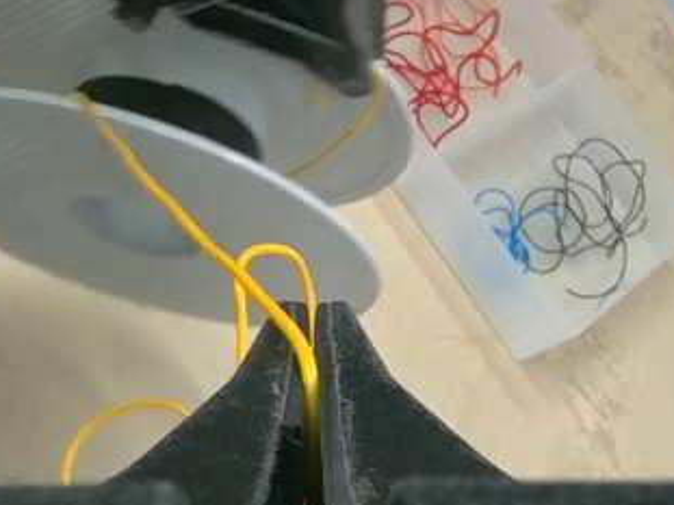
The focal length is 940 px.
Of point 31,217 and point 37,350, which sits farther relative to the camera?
point 37,350

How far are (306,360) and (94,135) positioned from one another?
0.203 m

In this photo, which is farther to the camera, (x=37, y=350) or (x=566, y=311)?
(x=566, y=311)

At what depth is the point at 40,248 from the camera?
1.307ft

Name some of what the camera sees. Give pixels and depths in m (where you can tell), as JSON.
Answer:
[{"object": "yellow cable", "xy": [172, 206]}, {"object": "spool", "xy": [98, 196], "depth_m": 0.340}]

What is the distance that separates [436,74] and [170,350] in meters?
0.289

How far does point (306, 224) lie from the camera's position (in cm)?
31.6

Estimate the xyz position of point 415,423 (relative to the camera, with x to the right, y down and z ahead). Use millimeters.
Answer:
(8, 17, 95)

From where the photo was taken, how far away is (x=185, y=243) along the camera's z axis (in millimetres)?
365

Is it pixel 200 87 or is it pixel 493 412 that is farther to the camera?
pixel 493 412

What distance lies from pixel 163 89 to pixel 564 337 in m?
0.348

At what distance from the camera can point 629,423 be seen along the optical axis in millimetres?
651

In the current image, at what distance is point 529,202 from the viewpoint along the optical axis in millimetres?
680

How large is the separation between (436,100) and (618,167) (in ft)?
0.469

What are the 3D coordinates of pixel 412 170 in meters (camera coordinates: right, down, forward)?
(0.050, -0.055, 0.620)

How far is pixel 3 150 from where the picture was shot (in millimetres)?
320

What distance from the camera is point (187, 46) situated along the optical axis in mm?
330

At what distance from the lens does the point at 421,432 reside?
0.093m
